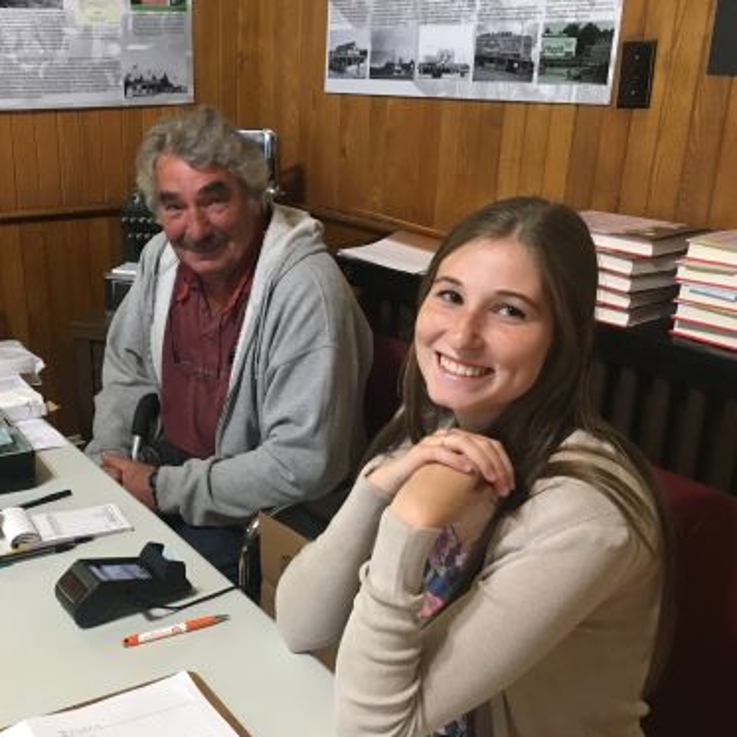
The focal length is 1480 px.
The camera sees the black pen at (28, 554) at a depth of 175 cm.
The distance from the camera to the spot at (643, 328) is 206 cm.
Of the cardboard box at (275, 558) and the spot at (485, 277), the lower depth value goes to the spot at (485, 277).
The distance from the camera to the spot at (548, 321) is 148 cm.
